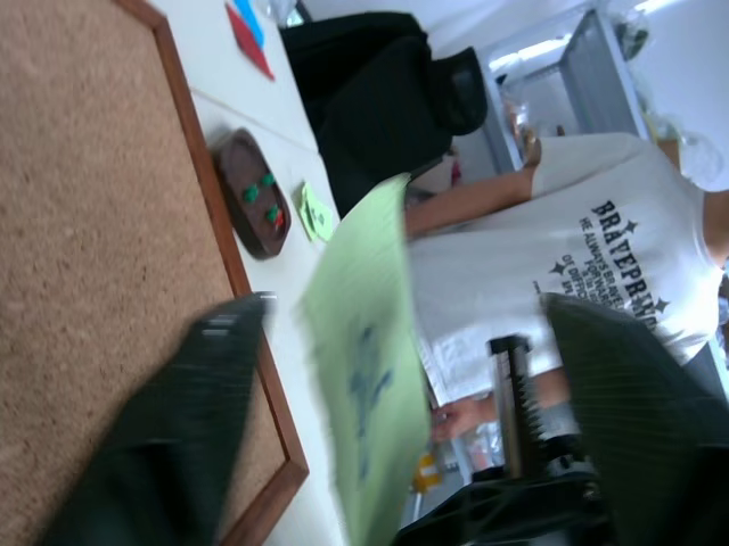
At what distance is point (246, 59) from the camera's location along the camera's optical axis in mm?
447

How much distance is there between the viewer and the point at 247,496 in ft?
0.71

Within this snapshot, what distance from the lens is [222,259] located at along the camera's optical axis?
10.36 inches

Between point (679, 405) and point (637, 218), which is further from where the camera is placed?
point (637, 218)

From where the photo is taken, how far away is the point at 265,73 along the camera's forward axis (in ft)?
1.62

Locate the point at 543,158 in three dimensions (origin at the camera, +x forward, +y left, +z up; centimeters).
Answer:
(87.9, -36.0, 22.2)

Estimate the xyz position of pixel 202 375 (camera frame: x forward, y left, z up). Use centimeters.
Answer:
(7.0, 2.5, -1.6)

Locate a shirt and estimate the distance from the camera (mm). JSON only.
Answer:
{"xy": [615, 262], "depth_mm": 811}

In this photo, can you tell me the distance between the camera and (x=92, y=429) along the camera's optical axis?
144 millimetres

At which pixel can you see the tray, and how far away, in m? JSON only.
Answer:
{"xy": [234, 158], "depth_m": 0.319}

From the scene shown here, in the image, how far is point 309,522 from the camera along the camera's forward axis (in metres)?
0.28

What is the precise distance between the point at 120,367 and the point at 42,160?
0.257 feet

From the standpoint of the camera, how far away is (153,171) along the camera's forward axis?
220 mm

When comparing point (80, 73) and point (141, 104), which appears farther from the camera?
point (141, 104)

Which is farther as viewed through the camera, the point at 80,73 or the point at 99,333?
the point at 80,73

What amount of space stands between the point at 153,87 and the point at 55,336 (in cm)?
16.0

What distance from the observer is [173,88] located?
0.863ft

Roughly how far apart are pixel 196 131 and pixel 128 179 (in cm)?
8.4

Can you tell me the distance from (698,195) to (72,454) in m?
1.02
